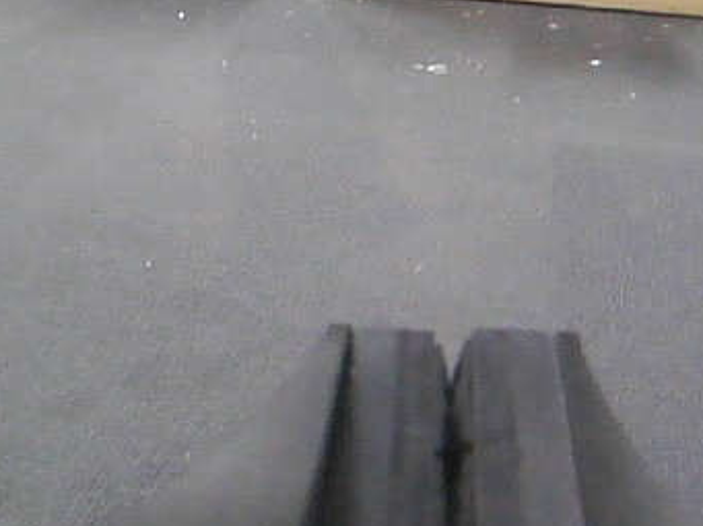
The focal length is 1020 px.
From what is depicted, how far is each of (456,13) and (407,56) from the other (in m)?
0.146

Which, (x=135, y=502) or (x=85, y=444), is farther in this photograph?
(x=85, y=444)

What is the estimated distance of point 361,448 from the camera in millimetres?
97

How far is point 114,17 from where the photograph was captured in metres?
0.809

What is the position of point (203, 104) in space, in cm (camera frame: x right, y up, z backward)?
(-9.2, 9.9, -63.3)

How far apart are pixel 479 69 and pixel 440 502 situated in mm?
658

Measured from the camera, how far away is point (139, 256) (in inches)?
17.66

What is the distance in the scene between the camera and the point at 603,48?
0.790 metres

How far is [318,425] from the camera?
0.096 meters

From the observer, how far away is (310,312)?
41.2 cm

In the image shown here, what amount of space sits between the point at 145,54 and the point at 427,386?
65.3 cm

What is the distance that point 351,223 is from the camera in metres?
0.486

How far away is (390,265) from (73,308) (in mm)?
132

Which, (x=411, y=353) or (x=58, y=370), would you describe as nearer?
(x=411, y=353)

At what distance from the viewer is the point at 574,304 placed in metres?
0.424

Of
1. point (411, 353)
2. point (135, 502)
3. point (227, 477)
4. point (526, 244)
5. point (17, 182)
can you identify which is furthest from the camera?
point (17, 182)

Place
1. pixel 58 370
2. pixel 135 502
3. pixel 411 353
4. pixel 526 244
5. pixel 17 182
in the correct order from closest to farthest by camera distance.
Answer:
pixel 411 353 < pixel 135 502 < pixel 58 370 < pixel 526 244 < pixel 17 182

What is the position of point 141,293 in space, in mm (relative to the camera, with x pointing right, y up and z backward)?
(-84, -12, -418)

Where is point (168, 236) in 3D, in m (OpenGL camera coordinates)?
(-0.082, 0.012, -0.467)

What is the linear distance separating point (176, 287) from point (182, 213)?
0.074 m

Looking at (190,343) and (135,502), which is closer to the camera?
(135,502)

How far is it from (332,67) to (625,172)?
24.5cm

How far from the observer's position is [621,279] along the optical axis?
0.444 m
